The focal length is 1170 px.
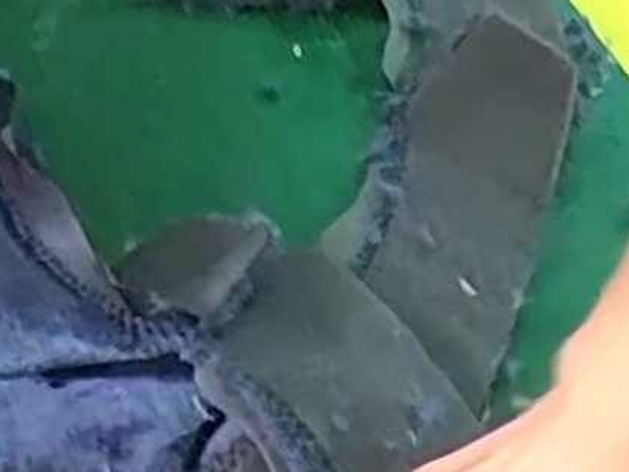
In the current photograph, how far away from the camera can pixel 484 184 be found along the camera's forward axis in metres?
0.547

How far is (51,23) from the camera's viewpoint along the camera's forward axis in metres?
0.643

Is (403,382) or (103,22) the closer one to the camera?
(403,382)

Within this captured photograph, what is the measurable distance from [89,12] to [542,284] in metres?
0.290

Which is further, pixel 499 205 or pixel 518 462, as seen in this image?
pixel 499 205

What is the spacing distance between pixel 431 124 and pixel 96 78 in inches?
7.49

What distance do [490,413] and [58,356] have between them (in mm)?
182

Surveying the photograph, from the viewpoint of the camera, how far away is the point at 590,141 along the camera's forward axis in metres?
0.578

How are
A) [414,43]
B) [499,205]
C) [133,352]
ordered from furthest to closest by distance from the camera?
[414,43], [499,205], [133,352]

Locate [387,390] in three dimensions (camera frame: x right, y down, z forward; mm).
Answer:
(30, 63, 477)

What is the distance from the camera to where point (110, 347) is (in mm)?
471

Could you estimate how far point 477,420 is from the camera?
1.580 feet

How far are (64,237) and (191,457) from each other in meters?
0.104

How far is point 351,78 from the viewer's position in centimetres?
62.9

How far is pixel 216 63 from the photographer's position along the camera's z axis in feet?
2.053

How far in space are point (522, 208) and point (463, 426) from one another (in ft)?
0.390

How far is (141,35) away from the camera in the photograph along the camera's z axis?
633 mm

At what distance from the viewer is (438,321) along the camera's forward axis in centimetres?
51.3

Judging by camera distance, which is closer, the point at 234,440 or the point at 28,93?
the point at 234,440

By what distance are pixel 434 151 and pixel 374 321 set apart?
0.100m

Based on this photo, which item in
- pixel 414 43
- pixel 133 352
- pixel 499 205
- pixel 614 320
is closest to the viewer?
pixel 614 320

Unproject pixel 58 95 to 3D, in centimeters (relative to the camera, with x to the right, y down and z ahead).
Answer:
(-13.7, -7.6, 63.7)

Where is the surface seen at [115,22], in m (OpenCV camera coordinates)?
(-0.107, -0.115, 0.635)
